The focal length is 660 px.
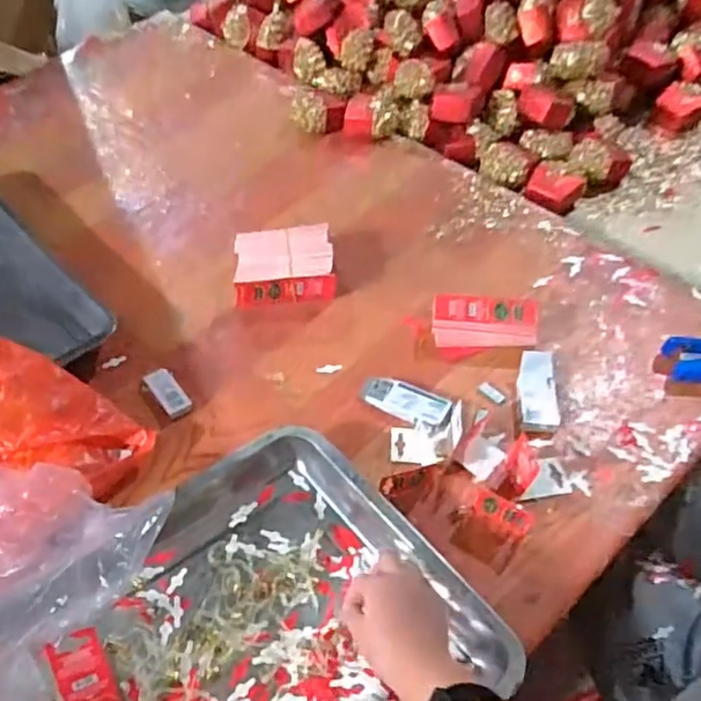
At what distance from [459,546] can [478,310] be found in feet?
0.982

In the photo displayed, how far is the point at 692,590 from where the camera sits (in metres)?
0.767

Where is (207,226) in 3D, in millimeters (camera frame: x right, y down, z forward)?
(-207, -168, 963)

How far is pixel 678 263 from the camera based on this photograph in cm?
98.3

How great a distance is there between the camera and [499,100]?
1.112 metres

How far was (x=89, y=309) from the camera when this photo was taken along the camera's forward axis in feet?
2.651

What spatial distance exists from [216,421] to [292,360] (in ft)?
0.397

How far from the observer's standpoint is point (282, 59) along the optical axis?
1223mm

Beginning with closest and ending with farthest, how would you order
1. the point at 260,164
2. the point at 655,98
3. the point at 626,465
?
the point at 626,465
the point at 260,164
the point at 655,98

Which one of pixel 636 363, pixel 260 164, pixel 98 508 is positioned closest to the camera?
pixel 98 508

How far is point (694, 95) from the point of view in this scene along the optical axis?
1.198 metres

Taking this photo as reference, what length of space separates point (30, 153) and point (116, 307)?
0.399m

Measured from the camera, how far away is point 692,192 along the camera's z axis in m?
1.083

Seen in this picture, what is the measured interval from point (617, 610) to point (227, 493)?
1.643 ft

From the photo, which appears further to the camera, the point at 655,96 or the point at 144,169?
the point at 655,96

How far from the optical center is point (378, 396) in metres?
0.771

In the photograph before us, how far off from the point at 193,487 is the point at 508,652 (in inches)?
13.20

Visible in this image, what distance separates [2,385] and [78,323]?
0.640 ft

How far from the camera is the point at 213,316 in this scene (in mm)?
842

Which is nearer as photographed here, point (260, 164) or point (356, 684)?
point (356, 684)

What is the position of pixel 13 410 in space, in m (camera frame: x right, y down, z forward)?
(-0.331, 0.058, 0.612)

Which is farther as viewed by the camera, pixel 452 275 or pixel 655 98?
pixel 655 98

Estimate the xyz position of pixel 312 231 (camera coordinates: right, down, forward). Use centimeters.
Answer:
(-5.4, -14.3, 88.7)
